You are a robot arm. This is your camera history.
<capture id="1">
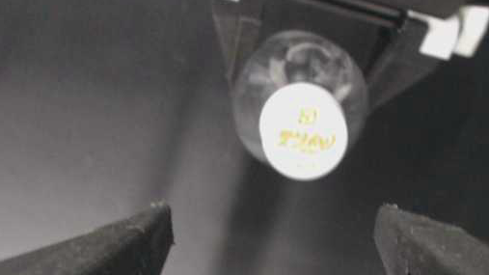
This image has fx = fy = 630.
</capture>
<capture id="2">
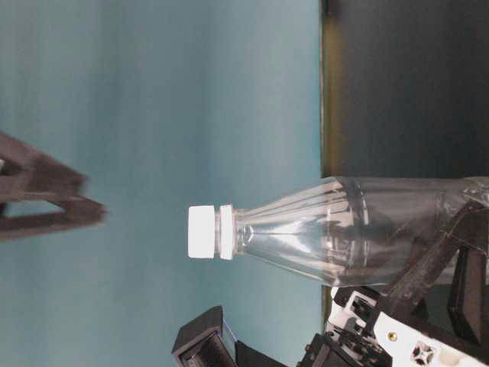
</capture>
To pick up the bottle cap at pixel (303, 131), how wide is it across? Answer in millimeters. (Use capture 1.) about 31mm
